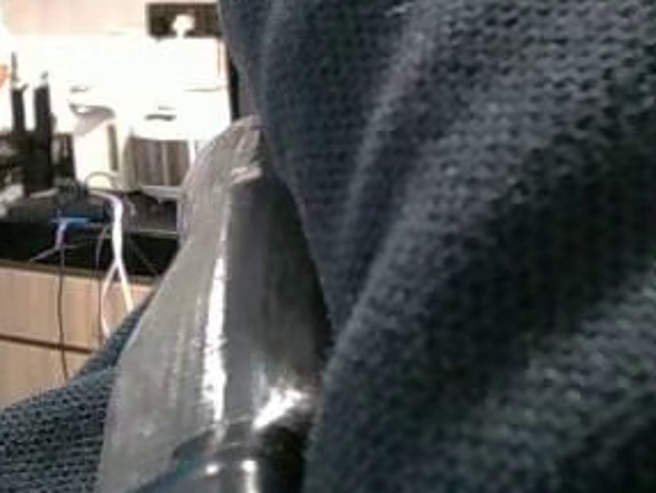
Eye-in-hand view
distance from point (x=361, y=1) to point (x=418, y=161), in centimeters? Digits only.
1.2
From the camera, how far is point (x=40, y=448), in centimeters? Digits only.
9.3
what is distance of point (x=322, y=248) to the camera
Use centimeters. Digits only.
6.6
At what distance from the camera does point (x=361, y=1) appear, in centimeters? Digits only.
6.0
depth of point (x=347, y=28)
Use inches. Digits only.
2.4
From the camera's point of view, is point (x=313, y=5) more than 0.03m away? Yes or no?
Yes.
